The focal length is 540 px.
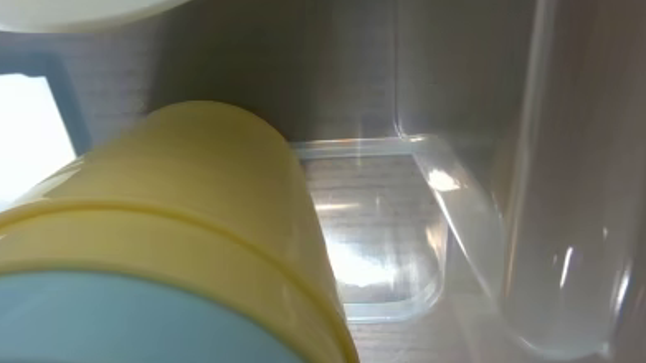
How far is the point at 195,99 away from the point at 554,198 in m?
0.118

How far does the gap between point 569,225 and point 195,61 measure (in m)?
0.131

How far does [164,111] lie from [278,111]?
0.107ft

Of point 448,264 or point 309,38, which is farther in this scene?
point 448,264

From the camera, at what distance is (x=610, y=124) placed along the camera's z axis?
0.531 feet

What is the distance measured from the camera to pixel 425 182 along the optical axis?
17.3 cm

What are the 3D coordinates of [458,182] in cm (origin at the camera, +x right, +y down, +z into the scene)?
(4.4, 0.0, 17.3)

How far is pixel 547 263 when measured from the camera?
0.187 m

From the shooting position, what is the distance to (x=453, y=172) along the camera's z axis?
0.561 ft

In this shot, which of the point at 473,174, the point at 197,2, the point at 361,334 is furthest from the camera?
the point at 361,334

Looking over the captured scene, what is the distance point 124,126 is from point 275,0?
0.060 m

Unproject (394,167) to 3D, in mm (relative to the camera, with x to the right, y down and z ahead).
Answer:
(23, -4, 170)

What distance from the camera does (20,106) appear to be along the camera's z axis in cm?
16.2

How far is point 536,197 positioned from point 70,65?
0.148 meters

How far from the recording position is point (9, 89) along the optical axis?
0.522ft

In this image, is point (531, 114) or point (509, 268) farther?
point (509, 268)

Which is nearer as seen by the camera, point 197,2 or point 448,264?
point 197,2

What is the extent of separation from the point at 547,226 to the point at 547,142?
0.103 ft

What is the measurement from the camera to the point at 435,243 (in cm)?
18.4

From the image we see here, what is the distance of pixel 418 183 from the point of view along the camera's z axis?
0.568 ft

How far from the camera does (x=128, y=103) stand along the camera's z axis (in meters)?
0.162

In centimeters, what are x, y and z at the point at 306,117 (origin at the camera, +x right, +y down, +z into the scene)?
(-0.5, -1.9, 16.3)

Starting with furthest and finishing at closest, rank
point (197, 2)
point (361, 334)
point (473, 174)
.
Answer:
point (361, 334) → point (473, 174) → point (197, 2)
